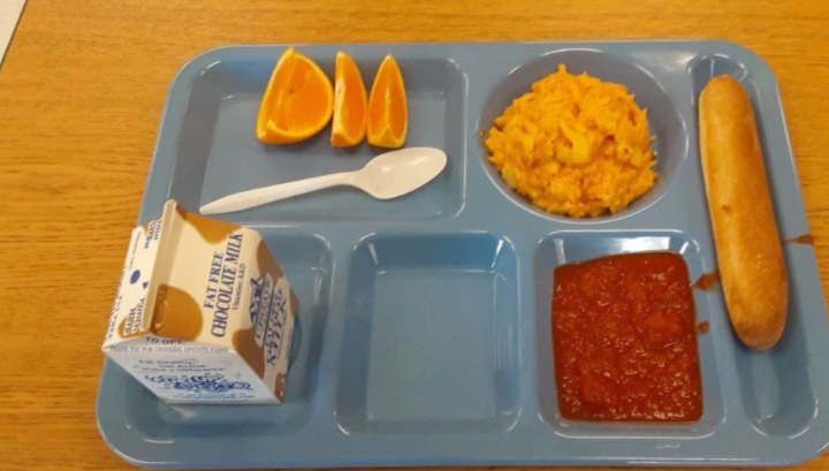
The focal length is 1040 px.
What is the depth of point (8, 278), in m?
0.575
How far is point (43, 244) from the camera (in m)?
0.584
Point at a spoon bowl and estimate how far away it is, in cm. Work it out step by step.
Position in the image: (400, 172)
Edge pixels: (354, 185), (446, 157)
Apparent size = √((446 - 354)² + (185 - 157)²) = 96 px
Physical size ≈ 5.6 cm
Depth = focal length · physical size / apparent size = 1040 · 5.6 / 96 = 60.7 cm
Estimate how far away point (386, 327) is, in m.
0.568
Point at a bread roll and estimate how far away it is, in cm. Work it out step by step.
Position in the image: (743, 213)
Edge pixels: (717, 77), (766, 347)
Apparent size = √((766 - 717)² + (347 - 77)²) = 274 px
Physical size ≈ 14.3 cm
Depth = focal length · physical size / apparent size = 1040 · 14.3 / 274 = 54.3 cm
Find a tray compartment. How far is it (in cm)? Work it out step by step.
Position in the image: (263, 164)
Edge pixels: (177, 145), (463, 143)
Apparent size = √((463 - 177)² + (145 - 143)²) = 286 px
Physical size ≈ 17.1 cm
Depth = focal length · physical size / apparent size = 1040 · 17.1 / 286 = 62.2 cm
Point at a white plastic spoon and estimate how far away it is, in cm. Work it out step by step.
Position in the image: (369, 180)
Edge pixels: (200, 210), (445, 161)
Apparent size = √((445 - 200)² + (210 - 161)²) = 250 px
Physical size ≈ 14.4 cm
Depth = focal length · physical size / apparent size = 1040 · 14.4 / 250 = 59.9 cm
